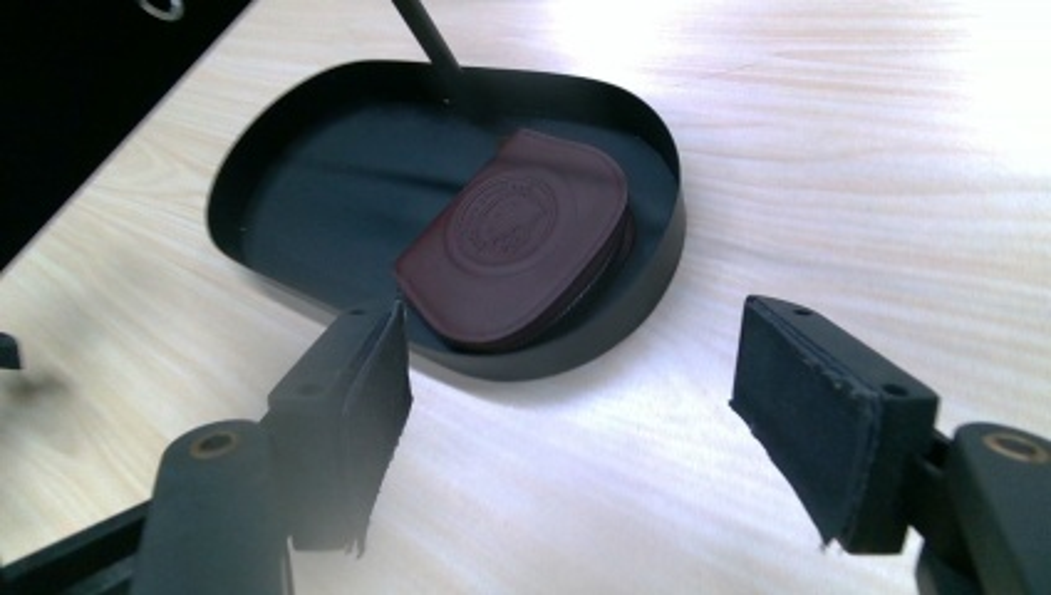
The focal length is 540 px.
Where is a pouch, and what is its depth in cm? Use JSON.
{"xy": [521, 236], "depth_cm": 23.2}
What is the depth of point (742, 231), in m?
0.23
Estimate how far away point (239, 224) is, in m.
0.35
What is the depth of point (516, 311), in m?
0.22
